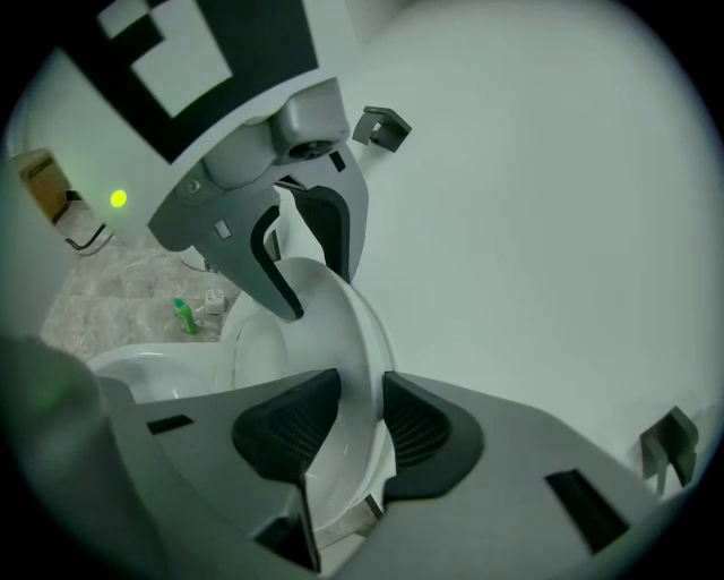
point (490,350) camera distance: 292 mm
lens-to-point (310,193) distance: 85 mm
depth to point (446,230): 374 mm
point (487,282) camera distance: 307 mm
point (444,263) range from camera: 378 mm
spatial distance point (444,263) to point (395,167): 362 mm
